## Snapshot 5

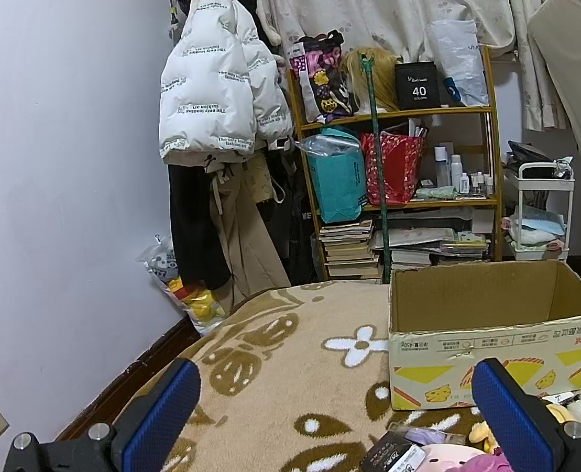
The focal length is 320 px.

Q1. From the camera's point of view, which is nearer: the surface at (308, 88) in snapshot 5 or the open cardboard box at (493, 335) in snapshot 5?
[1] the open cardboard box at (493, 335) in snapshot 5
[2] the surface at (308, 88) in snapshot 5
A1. [1]

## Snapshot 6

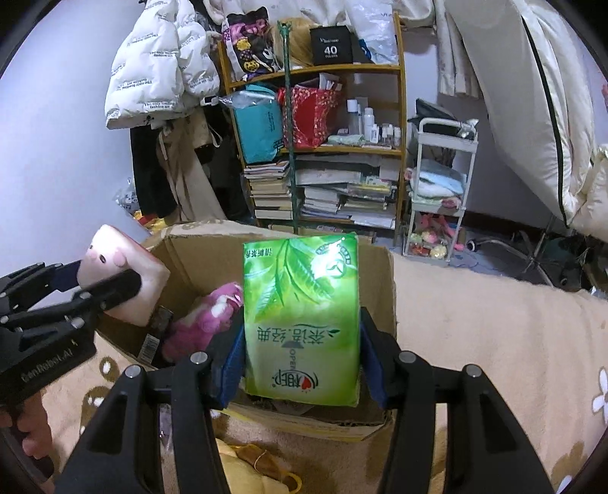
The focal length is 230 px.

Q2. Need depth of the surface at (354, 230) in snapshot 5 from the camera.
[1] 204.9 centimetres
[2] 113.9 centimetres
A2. [2]

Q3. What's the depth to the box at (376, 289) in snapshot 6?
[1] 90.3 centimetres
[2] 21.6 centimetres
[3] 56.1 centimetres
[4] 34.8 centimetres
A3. [2]

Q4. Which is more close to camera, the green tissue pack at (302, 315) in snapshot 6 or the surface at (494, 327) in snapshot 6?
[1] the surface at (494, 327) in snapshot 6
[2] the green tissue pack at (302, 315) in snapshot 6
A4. [2]

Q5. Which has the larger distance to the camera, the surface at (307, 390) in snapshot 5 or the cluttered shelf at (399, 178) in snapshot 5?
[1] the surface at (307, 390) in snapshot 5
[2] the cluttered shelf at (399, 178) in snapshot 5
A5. [2]

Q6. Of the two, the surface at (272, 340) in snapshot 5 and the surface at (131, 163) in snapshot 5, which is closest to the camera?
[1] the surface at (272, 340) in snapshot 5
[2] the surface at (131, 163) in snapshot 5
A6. [1]

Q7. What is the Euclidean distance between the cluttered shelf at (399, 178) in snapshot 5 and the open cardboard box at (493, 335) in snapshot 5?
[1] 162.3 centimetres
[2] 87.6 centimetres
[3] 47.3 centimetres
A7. [2]

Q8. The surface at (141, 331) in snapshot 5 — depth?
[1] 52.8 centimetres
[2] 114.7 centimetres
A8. [2]

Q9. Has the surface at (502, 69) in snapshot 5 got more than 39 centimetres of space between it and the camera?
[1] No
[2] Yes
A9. [2]

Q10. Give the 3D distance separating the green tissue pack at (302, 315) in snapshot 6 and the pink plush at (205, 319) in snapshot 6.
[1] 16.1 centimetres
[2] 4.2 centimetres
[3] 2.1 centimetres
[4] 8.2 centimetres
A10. [1]

